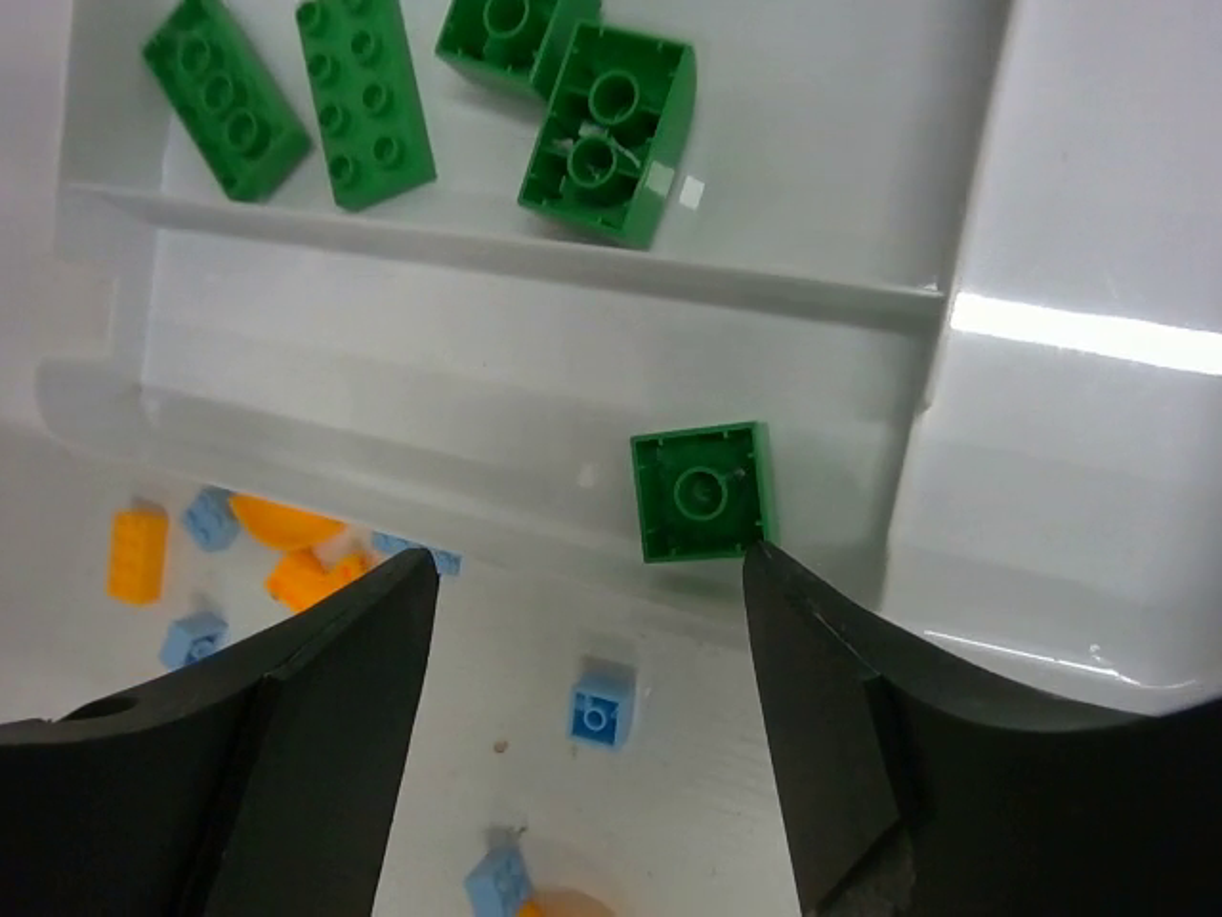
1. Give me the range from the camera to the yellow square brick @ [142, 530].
Around 266 millimetres.
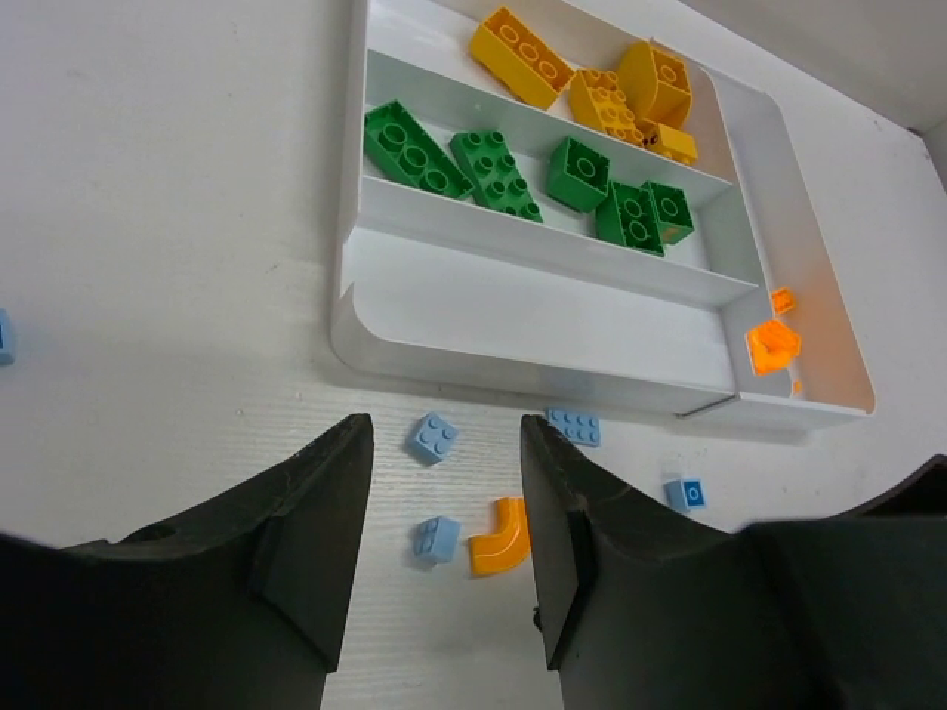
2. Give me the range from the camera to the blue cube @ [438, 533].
Around 231 millimetres.
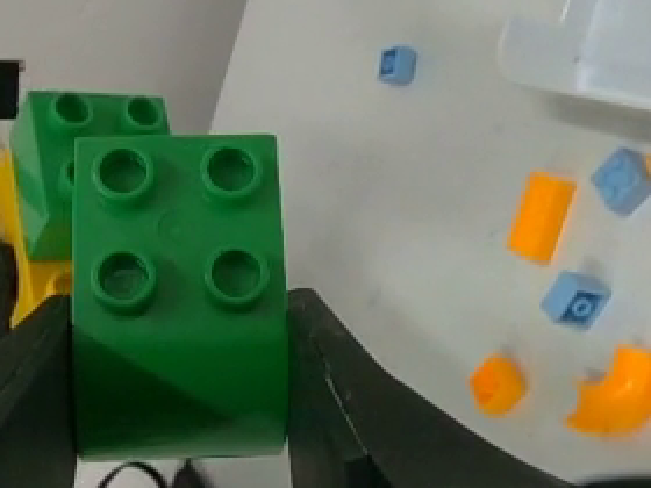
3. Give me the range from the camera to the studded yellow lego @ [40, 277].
Around 196 millimetres.
